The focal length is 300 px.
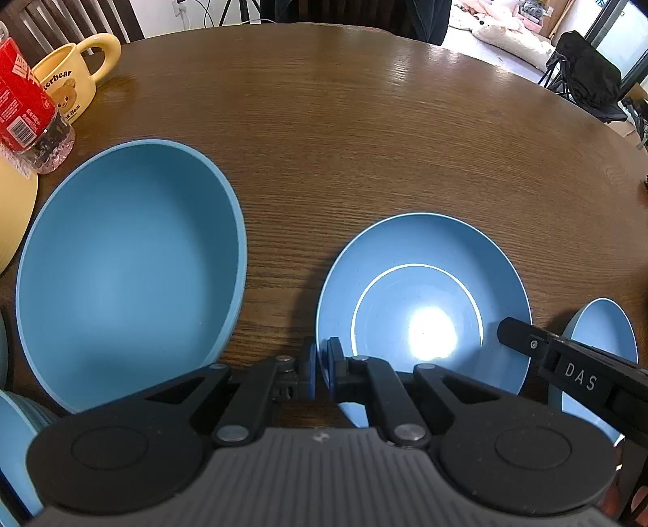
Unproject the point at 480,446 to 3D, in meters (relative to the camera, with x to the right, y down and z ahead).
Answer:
(0.033, 0.037, 0.050)

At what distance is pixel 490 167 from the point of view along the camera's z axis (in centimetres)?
23.7

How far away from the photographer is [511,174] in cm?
23.8

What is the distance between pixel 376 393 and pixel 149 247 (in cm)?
17.8

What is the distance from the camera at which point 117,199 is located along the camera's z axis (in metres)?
0.160

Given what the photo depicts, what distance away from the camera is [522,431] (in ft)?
0.168

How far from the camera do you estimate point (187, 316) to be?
178mm

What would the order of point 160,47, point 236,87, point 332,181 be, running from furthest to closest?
point 160,47 > point 236,87 > point 332,181

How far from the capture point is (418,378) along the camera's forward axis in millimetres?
90

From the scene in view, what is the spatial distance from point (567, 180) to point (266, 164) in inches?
12.71

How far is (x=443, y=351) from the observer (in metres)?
0.179

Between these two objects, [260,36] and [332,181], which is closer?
[332,181]

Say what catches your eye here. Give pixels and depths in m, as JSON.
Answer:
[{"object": "table", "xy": [365, 122], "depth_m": 0.238}, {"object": "large bowl", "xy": [125, 262], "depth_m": 0.178}]

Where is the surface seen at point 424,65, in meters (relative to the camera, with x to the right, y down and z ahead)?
(0.118, -0.240, 0.276)

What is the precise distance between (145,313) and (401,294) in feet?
0.554

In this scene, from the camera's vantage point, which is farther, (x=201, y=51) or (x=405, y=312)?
(x=201, y=51)

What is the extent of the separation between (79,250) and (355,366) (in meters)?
0.187

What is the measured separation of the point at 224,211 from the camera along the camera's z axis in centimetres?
13.7
